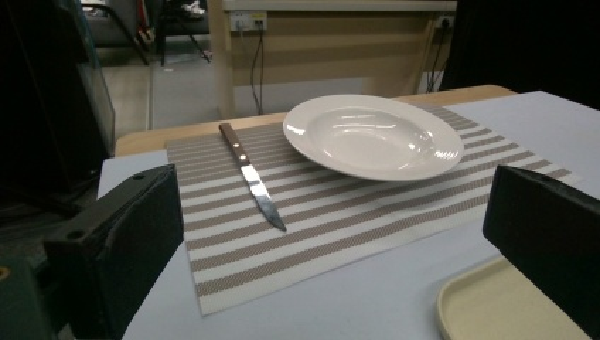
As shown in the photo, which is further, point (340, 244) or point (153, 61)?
point (153, 61)

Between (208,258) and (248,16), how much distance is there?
1.405m

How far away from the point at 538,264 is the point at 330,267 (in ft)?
0.598

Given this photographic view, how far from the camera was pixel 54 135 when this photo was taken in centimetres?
108.3

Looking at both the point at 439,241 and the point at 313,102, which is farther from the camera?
the point at 313,102

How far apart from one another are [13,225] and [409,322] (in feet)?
4.712

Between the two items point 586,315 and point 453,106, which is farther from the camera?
point 453,106

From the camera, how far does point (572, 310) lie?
69 millimetres

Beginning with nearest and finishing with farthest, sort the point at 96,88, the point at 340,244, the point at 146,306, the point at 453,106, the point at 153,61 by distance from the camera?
1. the point at 146,306
2. the point at 340,244
3. the point at 453,106
4. the point at 96,88
5. the point at 153,61

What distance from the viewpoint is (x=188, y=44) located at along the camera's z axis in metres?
3.315

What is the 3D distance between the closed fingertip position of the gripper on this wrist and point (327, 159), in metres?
0.220

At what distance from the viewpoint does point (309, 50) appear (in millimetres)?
1642

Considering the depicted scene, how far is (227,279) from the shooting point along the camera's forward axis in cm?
23.2

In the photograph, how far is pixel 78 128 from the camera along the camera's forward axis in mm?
1201

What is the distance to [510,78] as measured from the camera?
1235 mm

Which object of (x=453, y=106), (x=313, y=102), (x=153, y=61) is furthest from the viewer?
(x=153, y=61)

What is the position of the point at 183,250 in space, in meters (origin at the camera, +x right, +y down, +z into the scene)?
(-0.096, 0.066, 0.252)

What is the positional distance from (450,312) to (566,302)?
0.550 feet

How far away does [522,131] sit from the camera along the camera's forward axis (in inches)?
18.65

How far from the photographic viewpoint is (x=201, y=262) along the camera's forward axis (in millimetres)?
243

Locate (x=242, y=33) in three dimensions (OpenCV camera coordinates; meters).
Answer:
(-0.273, -0.648, 1.450)

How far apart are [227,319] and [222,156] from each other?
8.10 inches

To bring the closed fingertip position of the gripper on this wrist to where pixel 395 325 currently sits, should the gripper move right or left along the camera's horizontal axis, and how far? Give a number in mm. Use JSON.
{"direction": "right", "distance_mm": 56}

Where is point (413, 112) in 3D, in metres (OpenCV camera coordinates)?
(0.159, -0.081, 0.429)

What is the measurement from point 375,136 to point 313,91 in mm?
1457

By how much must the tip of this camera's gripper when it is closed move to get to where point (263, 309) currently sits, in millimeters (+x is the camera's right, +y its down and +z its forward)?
(-35, 96, 103)

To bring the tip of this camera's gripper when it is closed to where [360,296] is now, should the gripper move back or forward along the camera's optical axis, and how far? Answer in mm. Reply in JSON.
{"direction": "forward", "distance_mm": 115}
